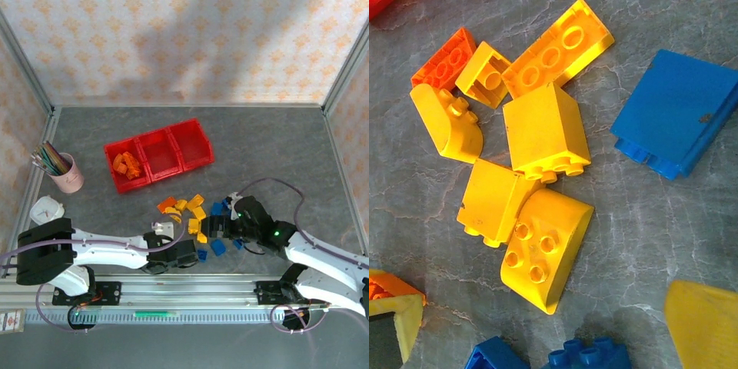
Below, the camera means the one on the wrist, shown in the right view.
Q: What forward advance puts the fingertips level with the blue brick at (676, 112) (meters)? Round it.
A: Roughly 0.05 m.
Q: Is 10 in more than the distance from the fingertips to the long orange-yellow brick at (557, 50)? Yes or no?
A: Yes.
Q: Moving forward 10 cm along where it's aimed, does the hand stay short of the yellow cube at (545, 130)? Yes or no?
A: No.
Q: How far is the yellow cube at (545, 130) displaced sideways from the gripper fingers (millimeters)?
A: Right 15 mm.
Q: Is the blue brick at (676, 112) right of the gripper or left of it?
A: Right.
